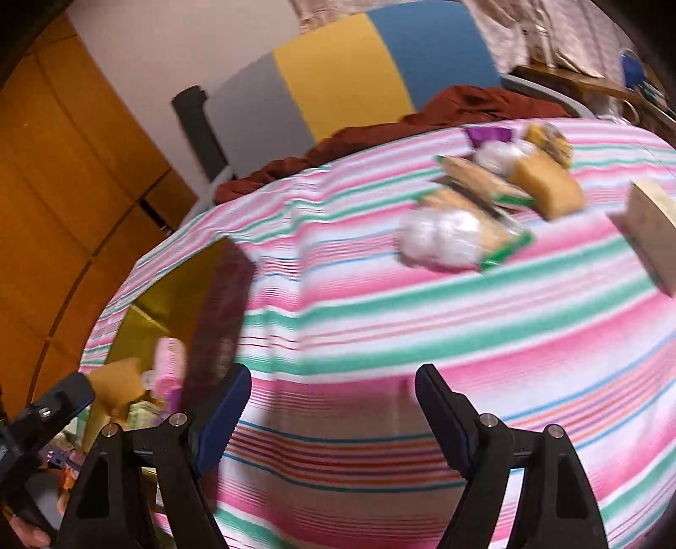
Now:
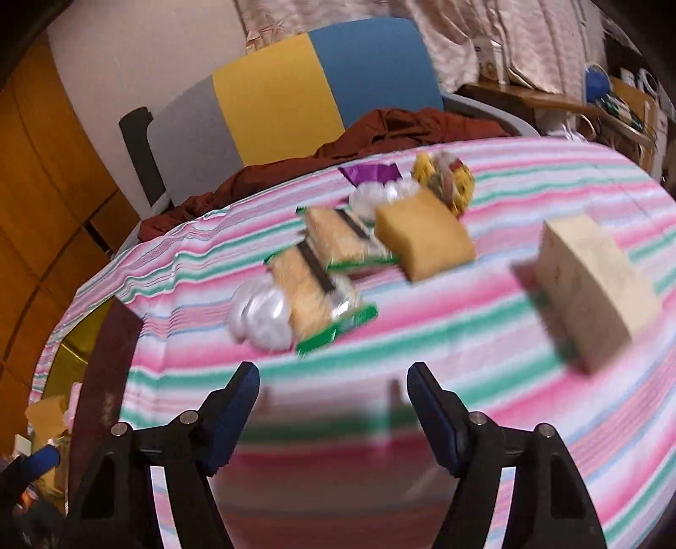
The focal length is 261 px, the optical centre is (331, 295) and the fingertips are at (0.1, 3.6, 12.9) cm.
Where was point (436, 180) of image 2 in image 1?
[545, 144]
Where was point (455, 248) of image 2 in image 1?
[575, 197]
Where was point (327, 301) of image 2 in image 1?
[501, 226]
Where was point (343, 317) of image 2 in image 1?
[517, 239]
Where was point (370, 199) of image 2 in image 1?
[499, 154]
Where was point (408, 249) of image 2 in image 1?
[546, 193]
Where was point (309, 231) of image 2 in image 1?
[453, 175]
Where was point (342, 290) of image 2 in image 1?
[510, 218]
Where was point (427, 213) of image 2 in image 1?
[550, 168]
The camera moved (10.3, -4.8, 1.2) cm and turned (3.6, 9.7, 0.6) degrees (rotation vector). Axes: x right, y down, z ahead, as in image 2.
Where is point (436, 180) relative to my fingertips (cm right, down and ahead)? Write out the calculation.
Match in image 1: (545, 144)
Lens distortion: too large to triangulate
Depth by eye ≈ 20.2 cm
Right of the camera ≈ 9.3 cm
Down from the camera ≈ -10.2 cm
From the fingertips = (right, down, depth) − fingertips = (9.3, -10.2, 20.2) − (0.1, 3.6, 12.9) = (9.2, -13.8, 7.3) cm
Would closing now pinch that exact spot? no
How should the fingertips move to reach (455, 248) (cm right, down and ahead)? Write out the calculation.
Match in image 1: (575, 197)
Lens distortion: too large to triangulate
Depth by eye ≈ 17.2 cm
Right of the camera ≈ 9.0 cm
Down from the camera ≈ -3.4 cm
From the fingertips = (right, down, depth) − fingertips = (9.0, -3.4, 17.2) − (0.1, 3.6, 12.9) = (8.9, -7.0, 4.3) cm
Would closing now pinch that exact spot? no
